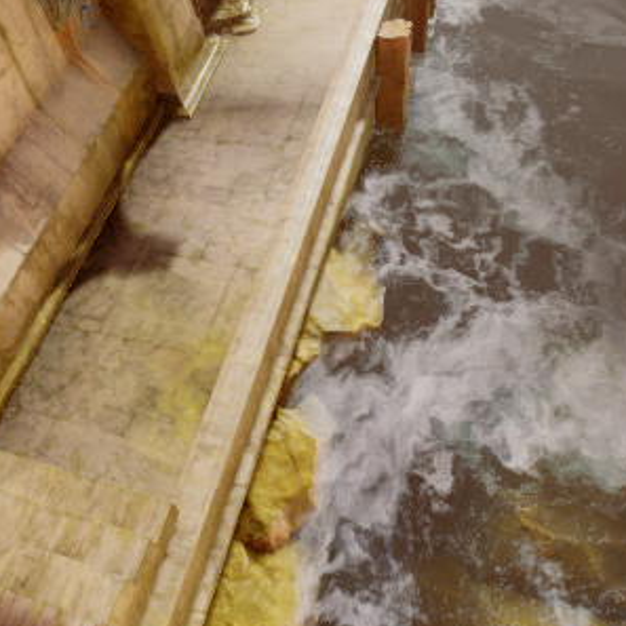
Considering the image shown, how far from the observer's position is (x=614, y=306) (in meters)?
9.43

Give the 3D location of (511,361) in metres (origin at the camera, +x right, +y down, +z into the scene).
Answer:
(2.45, 0.63, 9.06)

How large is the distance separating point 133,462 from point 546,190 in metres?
7.55

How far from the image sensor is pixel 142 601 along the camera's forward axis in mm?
5138

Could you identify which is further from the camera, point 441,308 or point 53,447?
point 441,308

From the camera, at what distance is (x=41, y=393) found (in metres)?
6.39

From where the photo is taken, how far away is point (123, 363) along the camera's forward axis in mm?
6533

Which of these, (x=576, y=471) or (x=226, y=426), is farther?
(x=576, y=471)

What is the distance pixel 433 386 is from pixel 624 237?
3560mm

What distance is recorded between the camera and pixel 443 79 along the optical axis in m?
12.2

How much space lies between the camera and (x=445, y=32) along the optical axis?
12.9 meters

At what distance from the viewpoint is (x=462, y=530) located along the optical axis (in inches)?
302

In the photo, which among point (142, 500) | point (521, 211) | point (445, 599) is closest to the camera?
point (142, 500)

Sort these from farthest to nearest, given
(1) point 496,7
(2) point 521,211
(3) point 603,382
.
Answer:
(1) point 496,7 > (2) point 521,211 > (3) point 603,382

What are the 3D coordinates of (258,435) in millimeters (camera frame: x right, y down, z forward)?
(-586, 1228, 6723)

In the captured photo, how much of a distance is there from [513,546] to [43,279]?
5.54 metres

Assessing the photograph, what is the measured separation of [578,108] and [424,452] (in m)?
6.49

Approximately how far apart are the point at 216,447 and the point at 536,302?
17.7 feet

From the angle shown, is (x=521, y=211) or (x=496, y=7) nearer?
(x=521, y=211)

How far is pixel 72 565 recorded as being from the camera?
15.7 ft

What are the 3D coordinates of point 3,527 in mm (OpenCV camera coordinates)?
(-2527, 1750, 5149)

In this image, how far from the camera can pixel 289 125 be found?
829 centimetres

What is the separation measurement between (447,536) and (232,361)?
3.34 meters
